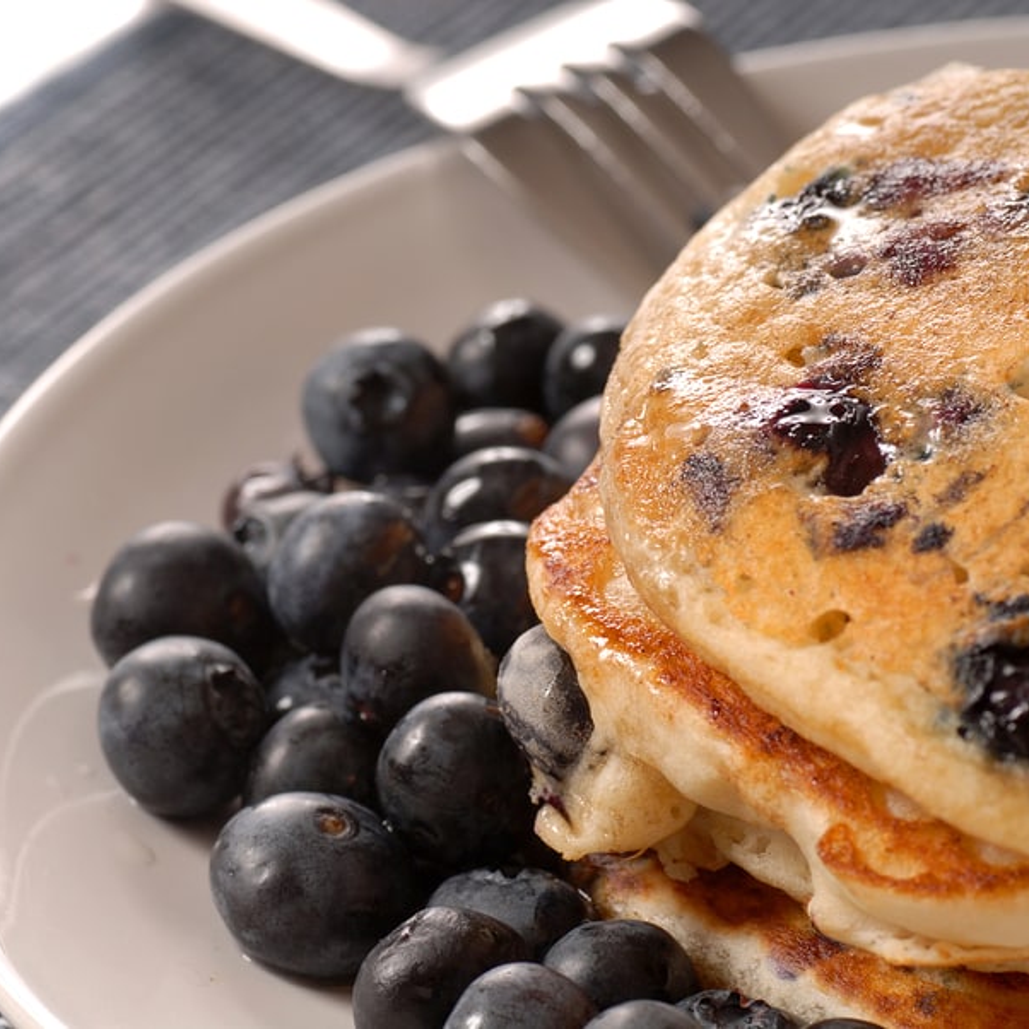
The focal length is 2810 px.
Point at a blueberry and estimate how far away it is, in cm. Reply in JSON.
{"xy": [311, 882], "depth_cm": 20.7}
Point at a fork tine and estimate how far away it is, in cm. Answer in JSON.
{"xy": [570, 194], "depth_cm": 27.7}
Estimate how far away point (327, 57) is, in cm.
33.3
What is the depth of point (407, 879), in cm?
21.1
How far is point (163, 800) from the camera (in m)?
0.220
